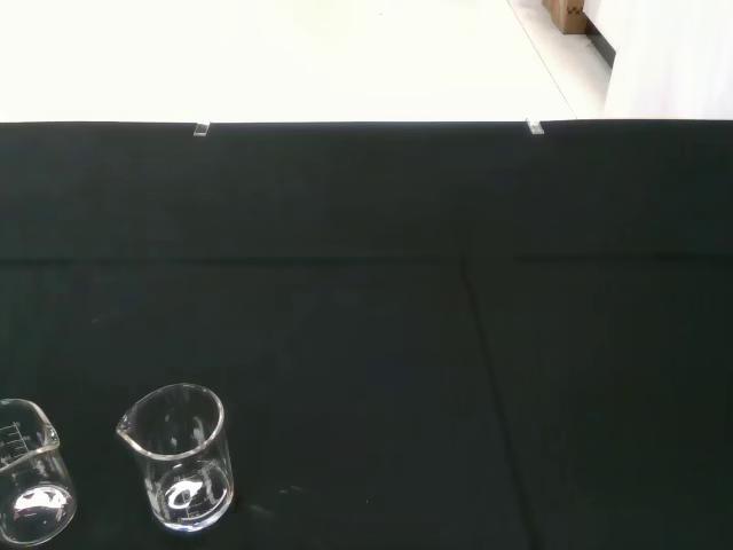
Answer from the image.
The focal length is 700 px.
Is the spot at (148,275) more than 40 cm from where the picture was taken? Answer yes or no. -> Yes
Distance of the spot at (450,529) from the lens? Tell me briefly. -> Roughly 54.2 cm from the viewpoint.
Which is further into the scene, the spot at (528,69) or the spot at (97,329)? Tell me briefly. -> My answer is the spot at (528,69).
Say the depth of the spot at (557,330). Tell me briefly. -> Roughly 71.1 cm from the viewpoint.
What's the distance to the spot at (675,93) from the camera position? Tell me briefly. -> Close to 138.5 cm.
